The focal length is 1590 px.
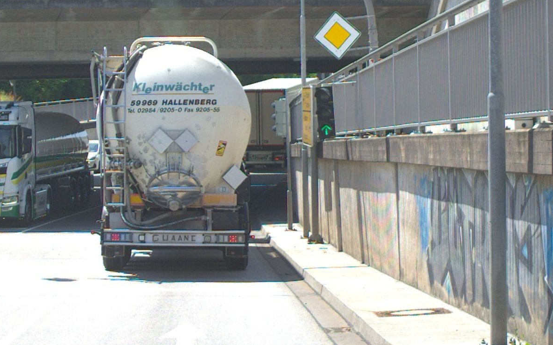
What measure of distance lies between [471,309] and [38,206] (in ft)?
97.8

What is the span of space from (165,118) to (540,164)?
42.5ft

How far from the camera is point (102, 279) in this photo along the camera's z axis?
24785 mm

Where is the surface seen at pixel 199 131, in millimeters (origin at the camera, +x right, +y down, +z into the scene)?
(-1201, -629, 24745)

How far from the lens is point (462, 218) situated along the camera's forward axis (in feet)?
55.8

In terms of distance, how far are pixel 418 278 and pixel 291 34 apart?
28778mm

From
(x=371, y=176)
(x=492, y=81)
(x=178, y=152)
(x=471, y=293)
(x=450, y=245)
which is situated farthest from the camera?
(x=371, y=176)

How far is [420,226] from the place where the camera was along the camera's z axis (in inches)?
820

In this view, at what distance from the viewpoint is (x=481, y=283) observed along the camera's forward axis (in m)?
16.0

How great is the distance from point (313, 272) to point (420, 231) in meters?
5.48

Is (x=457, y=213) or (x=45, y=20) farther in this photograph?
(x=45, y=20)

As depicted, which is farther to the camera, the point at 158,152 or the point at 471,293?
the point at 158,152

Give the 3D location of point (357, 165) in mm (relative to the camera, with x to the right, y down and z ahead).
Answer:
(1468, -123, 28979)

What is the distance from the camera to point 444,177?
18.5 meters

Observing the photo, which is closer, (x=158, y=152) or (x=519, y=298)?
(x=519, y=298)

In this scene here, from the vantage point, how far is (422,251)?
20552mm

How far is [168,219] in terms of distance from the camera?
25.0 metres

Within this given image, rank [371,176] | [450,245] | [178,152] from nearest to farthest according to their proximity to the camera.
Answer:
1. [450,245]
2. [178,152]
3. [371,176]

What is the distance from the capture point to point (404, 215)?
22181mm

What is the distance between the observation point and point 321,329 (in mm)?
16641

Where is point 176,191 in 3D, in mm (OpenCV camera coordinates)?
(-1538, 289, 24469)

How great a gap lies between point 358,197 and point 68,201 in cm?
2205

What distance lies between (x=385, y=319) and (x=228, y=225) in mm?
9147
